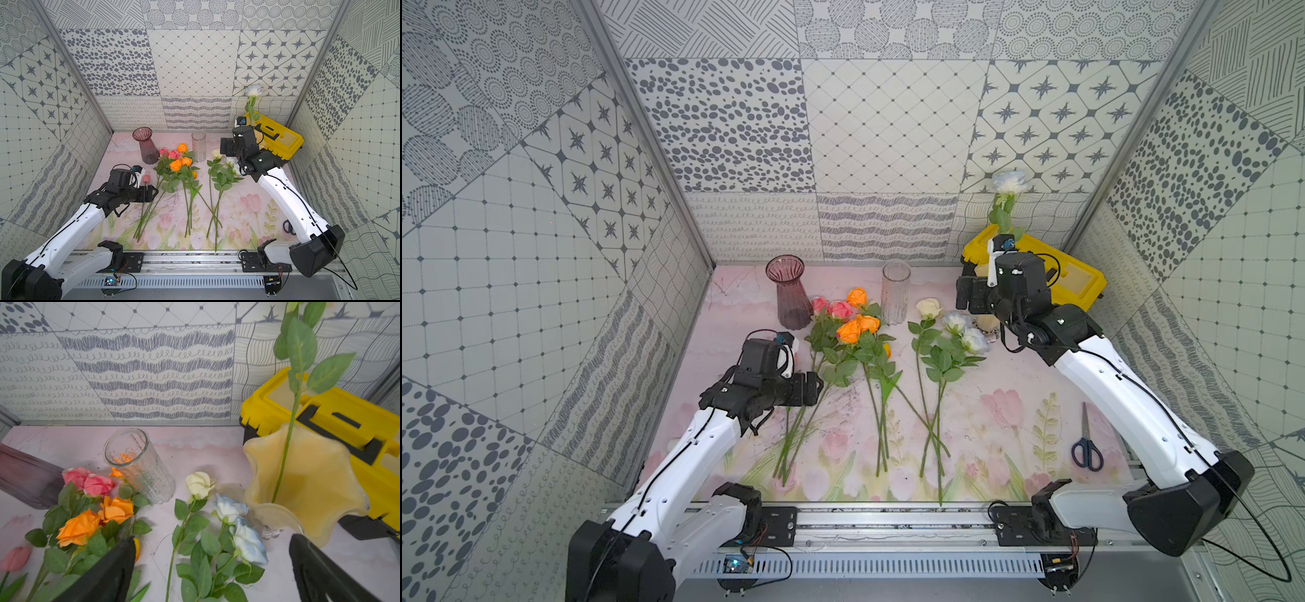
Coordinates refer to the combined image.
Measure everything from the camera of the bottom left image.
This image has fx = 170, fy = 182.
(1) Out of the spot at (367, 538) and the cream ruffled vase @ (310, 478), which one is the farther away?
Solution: spot at (367, 538)
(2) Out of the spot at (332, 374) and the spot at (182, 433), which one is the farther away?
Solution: spot at (182, 433)
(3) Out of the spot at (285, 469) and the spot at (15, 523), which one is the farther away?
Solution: spot at (15, 523)
